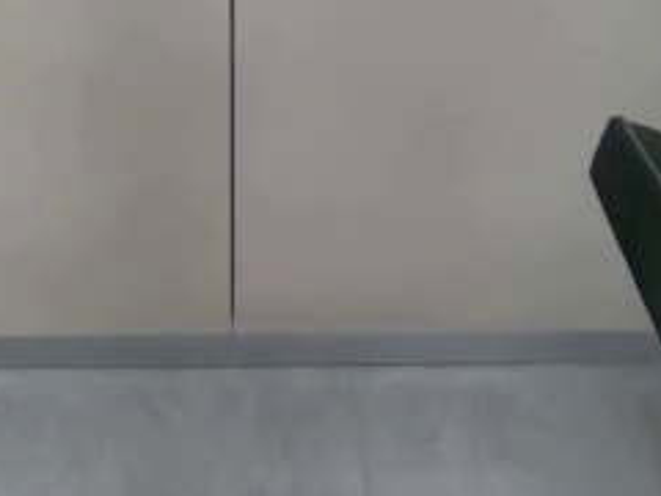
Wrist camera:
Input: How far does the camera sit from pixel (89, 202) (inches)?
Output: 28.4 in
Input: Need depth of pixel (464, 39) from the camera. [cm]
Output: 65.5 cm
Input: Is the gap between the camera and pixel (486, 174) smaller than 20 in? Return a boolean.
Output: False
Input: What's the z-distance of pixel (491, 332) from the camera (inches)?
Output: 34.8 in
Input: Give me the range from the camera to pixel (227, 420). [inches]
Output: 35.7 in
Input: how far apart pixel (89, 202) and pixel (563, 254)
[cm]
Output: 41.3 cm
